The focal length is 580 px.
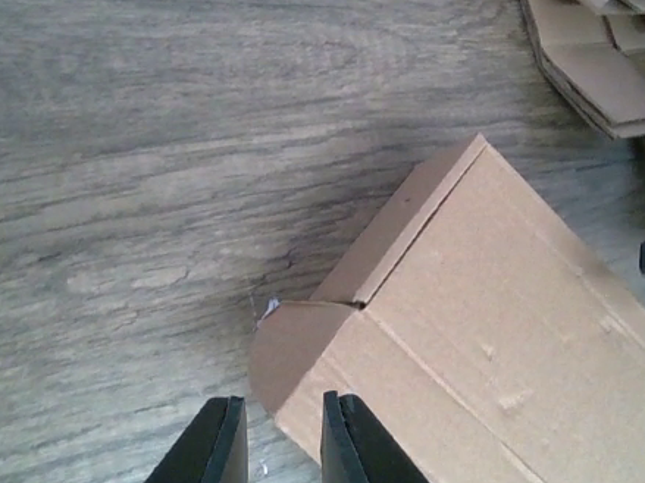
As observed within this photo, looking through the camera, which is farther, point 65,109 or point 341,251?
point 341,251

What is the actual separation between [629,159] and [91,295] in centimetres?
30.1

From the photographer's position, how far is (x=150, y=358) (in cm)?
22.3

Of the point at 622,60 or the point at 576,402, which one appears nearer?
the point at 576,402

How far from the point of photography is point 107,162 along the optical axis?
0.227m

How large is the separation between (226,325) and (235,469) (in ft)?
0.521

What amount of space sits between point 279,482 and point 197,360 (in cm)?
6.0

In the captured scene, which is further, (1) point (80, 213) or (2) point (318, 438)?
(1) point (80, 213)

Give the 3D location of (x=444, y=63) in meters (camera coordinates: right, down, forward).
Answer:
(0.063, -0.093, 0.301)

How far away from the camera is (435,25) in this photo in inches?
11.94

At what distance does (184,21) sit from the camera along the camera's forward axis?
0.249 m

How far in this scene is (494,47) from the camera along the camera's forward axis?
1.038 ft

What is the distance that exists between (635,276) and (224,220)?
23.2 centimetres

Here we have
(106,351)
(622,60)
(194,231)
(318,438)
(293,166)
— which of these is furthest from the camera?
(622,60)

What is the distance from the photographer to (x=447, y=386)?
211 mm

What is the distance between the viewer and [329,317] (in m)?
0.208

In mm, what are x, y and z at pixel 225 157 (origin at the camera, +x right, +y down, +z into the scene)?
(-42, -36, 247)

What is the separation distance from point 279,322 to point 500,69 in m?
0.187

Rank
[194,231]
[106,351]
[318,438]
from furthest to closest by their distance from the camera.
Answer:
[194,231] → [106,351] → [318,438]

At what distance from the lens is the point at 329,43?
0.907 feet

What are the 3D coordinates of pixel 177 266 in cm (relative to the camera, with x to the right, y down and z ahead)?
(-5.9, 1.0, 23.2)

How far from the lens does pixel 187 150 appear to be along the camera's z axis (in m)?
0.241

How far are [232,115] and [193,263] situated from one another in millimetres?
68
